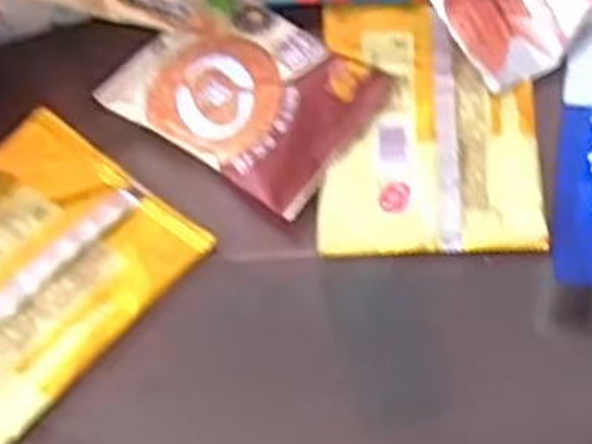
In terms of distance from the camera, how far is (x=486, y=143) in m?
0.444

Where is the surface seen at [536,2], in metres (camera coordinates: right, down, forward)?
(0.120, -0.111, 0.461)

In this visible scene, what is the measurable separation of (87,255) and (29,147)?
66 mm

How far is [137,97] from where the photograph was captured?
18.57 inches

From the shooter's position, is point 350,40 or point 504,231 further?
point 350,40

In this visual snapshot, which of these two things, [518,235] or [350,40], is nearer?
[518,235]

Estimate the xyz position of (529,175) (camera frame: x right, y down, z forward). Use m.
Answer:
(0.110, -0.023, 0.432)

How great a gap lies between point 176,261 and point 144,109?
77 millimetres

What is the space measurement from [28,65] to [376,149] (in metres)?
0.190

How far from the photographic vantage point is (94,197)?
18.12 inches

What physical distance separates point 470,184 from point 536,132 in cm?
4.4

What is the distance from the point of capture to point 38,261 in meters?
0.442

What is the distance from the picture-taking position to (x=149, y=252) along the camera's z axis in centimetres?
44.4

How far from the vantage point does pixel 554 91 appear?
45.4 cm

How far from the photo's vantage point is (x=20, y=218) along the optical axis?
455 millimetres

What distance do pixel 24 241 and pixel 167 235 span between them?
59 mm

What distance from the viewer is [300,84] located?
456 mm

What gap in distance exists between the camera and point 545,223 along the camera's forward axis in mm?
418

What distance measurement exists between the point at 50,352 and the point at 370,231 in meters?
0.143

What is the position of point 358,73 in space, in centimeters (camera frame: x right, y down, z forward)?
(3.2, -7.1, 46.1)
